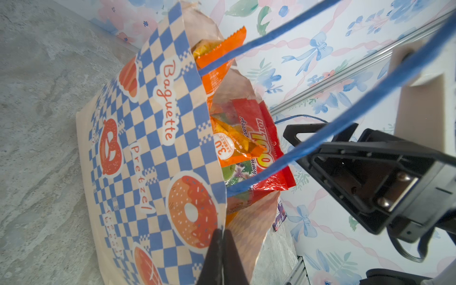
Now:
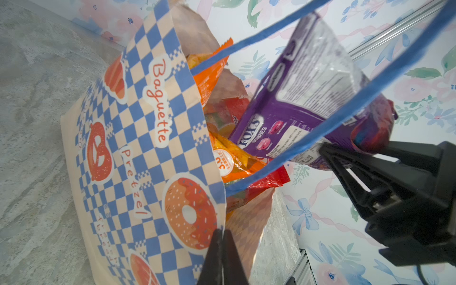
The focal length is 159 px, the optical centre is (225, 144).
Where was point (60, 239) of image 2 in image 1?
[72, 228]
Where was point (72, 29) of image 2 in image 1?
[91, 29]
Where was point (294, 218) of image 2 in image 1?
[293, 224]
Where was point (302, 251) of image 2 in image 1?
[299, 257]
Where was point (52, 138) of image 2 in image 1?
[68, 131]
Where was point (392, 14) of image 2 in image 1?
[395, 31]
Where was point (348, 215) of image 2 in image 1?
[346, 224]
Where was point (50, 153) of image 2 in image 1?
[66, 145]
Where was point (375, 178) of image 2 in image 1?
moved
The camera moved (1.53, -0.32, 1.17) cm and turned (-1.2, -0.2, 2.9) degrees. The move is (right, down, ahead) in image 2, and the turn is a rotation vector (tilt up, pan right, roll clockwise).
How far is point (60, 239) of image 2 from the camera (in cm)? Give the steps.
In image 1: (72, 228)
Lens distortion: small, but non-square pixels can throw off triangulation
Estimated depth ≈ 22.6 cm
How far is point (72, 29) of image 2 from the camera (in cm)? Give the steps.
In image 1: (91, 29)
Lens distortion: small, but non-square pixels can throw off triangulation
Estimated depth ≈ 34.2 cm
